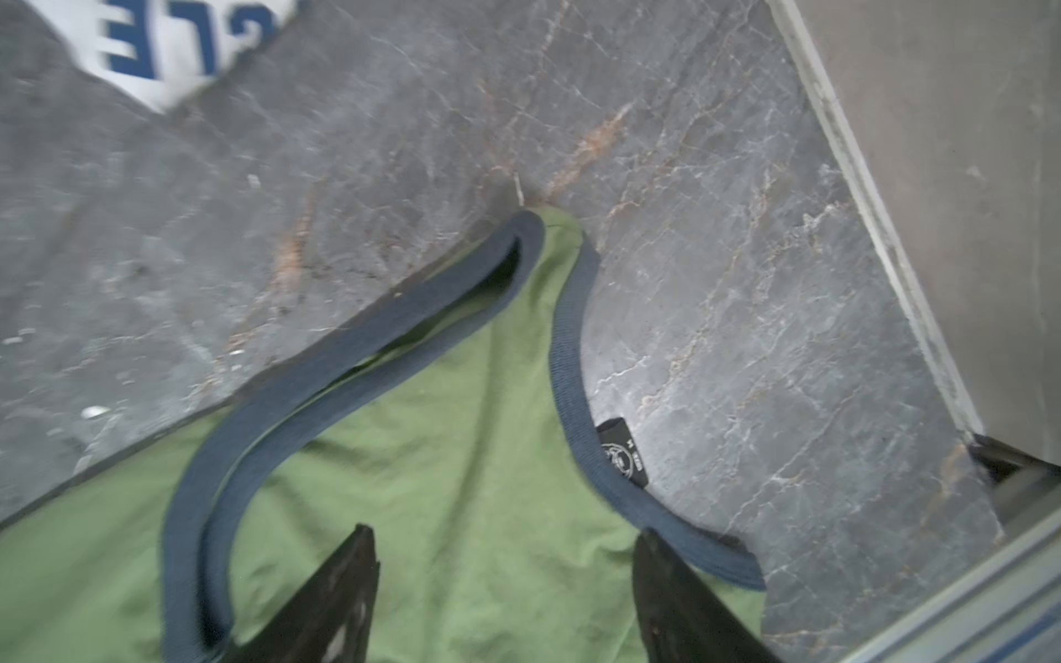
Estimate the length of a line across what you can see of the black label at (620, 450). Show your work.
Actual span: about 3.9 cm
Endpoints: (608, 420), (635, 484)
Apparent span = sqrt((635 - 608)^2 + (484 - 420)^2) = 69 px
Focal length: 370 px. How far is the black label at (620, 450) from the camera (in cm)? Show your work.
Distance = focal length * actual span / apparent span = 370 * 3.9 / 69 = 20.9 cm
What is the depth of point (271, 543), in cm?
19.9
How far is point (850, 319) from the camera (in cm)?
21.0
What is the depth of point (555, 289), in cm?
19.5
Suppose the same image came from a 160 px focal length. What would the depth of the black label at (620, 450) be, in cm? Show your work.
Distance = focal length * actual span / apparent span = 160 * 3.9 / 69 = 9.0 cm
